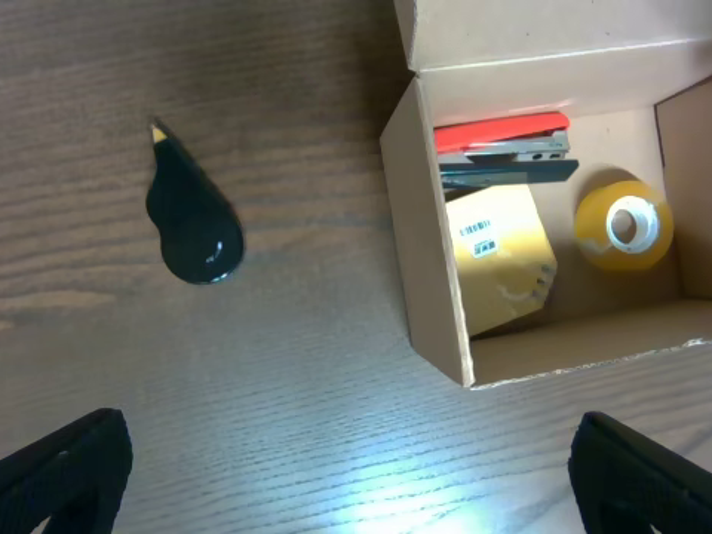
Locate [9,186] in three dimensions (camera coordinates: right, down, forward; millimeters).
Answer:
(-201, -47, 274)

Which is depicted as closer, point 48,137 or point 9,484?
point 9,484

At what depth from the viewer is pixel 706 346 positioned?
0.325 meters

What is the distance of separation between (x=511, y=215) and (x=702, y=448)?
0.209 m

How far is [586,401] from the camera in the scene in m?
0.314

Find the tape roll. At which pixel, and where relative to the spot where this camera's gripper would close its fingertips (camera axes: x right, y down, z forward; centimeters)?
(623,224), offset (17.2, -6.1, 21.0)

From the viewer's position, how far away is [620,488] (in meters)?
0.080

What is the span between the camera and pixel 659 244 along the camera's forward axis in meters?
0.299

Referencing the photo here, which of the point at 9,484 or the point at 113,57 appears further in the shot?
the point at 113,57

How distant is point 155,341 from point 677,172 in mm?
343

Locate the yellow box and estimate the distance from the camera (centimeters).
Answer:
(503, 260), 29.2 centimeters

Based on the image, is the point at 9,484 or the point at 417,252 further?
the point at 417,252

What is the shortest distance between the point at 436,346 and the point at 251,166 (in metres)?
0.152

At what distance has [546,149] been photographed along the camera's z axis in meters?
0.287

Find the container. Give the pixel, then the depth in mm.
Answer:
(439, 282), 215 mm

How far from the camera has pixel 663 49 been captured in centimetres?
22.2

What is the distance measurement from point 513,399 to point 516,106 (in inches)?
7.06

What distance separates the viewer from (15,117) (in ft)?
0.900

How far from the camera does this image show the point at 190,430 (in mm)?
285

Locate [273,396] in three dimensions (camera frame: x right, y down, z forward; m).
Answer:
(-0.050, 0.079, 0.291)

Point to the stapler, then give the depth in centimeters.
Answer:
[503,141], 28.6 centimeters
